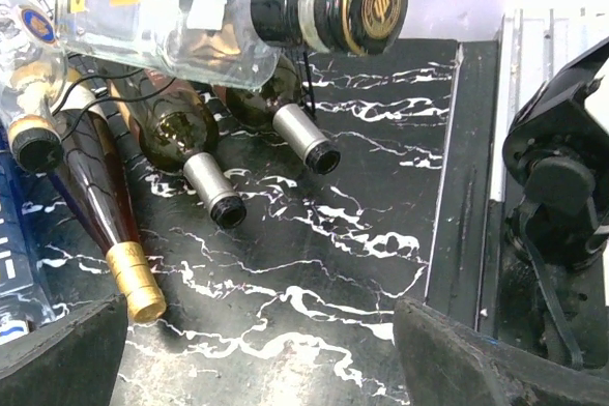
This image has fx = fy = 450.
A hand sweeping in sideways from the right side of the frame would come level with which one first, the black cap at <227, 211> or the slim brown bottle at <86, 178>? the black cap
If a horizontal line swept up the image from its bottom edge, which would it touch first, the black cap at <227, 211> or the whisky bottle at <172, 123>? the black cap
In a coordinate system for this image where y increases upward, would the black cap at <227, 211> get a higher y value than the whisky bottle at <172, 123>? no
Does nudging the black cap at <227, 211> toward the right edge of the picture mean closing in on the slim brown bottle at <86, 178> sideways? no
